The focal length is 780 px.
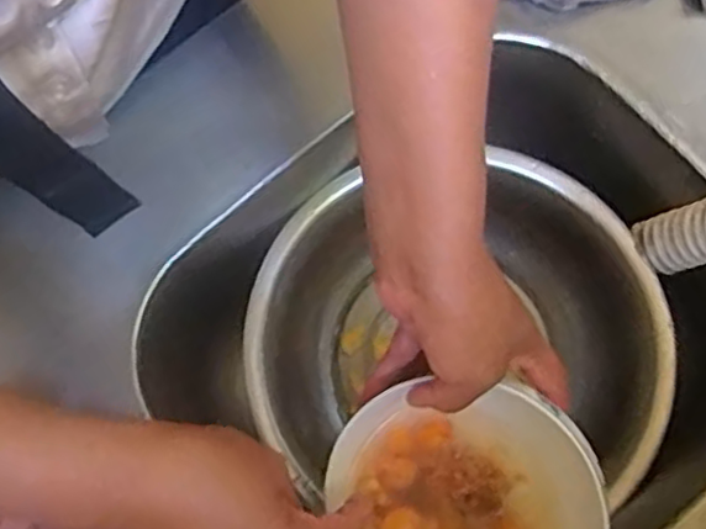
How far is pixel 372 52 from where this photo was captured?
0.34 metres

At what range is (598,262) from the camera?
1.856 ft

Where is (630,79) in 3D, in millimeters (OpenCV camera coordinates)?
(176, -118, 502)

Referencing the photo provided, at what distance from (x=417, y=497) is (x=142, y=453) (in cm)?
19.8

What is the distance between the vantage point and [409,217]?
0.36 meters

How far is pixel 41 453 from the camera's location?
31.4cm

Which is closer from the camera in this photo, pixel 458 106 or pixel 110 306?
pixel 458 106

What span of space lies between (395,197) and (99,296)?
0.869 ft

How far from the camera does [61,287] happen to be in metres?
0.53

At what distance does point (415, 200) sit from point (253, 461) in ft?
0.47

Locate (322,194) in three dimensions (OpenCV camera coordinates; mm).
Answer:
(-22, -50, 560)

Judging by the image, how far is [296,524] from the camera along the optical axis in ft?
1.19

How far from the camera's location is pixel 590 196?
557mm

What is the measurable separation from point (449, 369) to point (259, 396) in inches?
7.68

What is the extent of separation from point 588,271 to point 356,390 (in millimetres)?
196

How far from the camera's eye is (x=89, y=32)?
0.34 meters

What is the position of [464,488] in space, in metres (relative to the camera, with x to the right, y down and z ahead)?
(0.066, 0.134, 0.460)

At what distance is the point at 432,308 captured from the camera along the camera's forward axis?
0.37 metres
